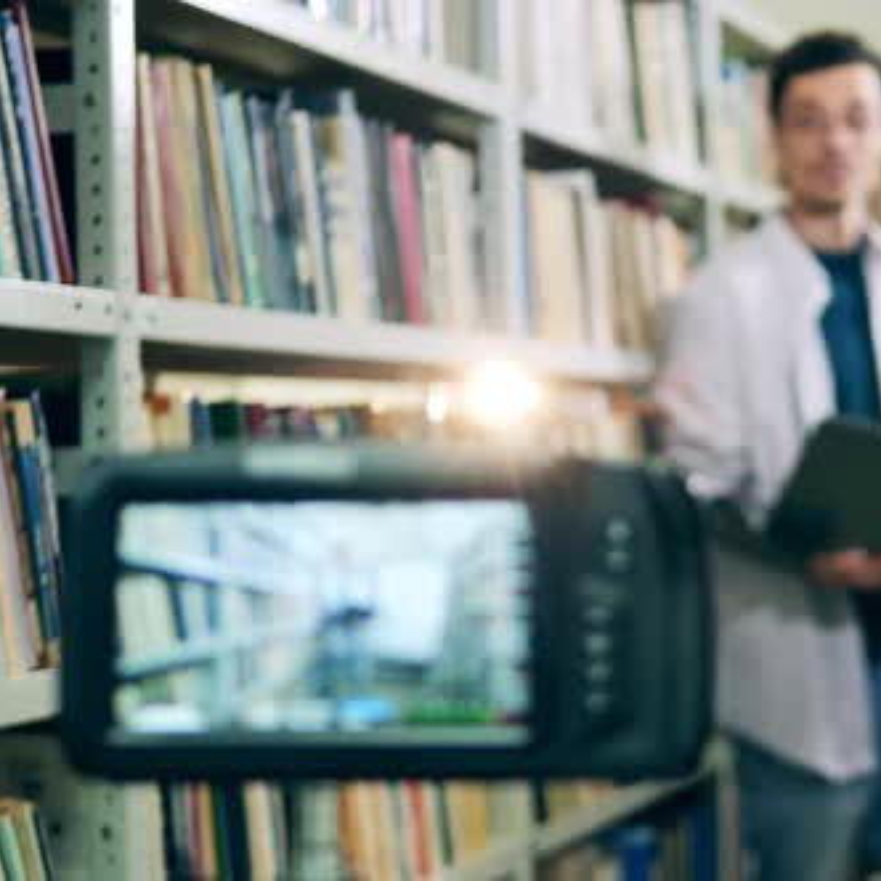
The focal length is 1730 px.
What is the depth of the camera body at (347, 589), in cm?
60.4
